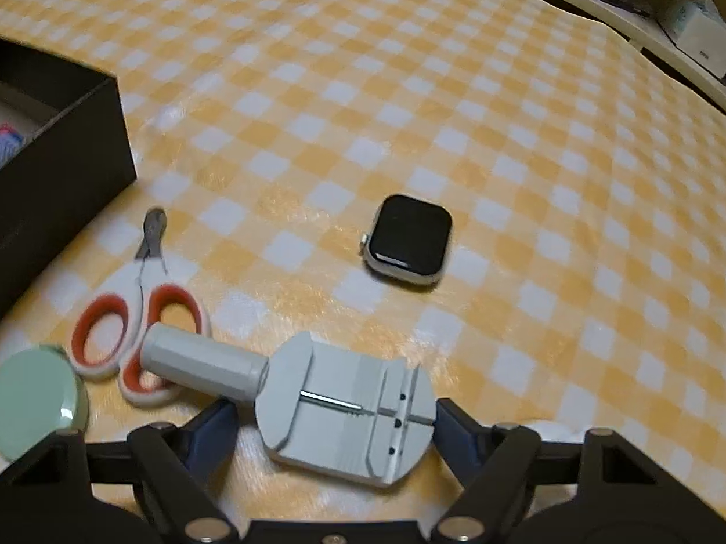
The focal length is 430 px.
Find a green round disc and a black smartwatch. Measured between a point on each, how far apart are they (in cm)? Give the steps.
Green round disc: at (36, 394), depth: about 13.8 cm
Black smartwatch: at (407, 240), depth: about 19.8 cm
Gap across the image: about 16.5 cm
Depth gap = 19.8 - 13.8 = 6.0 cm
Total distance = sqrt(gap across the image^2 + depth gap^2) = sqrt(16.5^2 + 6.0^2) = 17.6 cm
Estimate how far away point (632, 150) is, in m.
0.261
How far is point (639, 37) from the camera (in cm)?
35.8
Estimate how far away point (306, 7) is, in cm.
29.7
